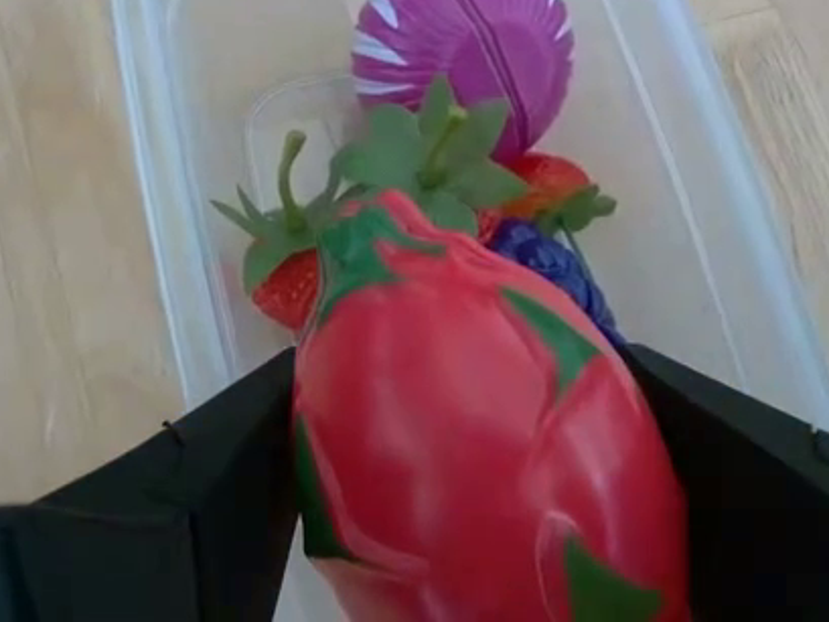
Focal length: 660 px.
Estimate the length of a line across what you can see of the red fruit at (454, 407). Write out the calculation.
True size: about 4.1 cm
Edges: (294, 407), (645, 407)
Size in the image = 645 - 294 = 351 px
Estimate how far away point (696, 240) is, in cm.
19.5
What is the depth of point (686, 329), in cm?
18.8
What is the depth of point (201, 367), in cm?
16.5
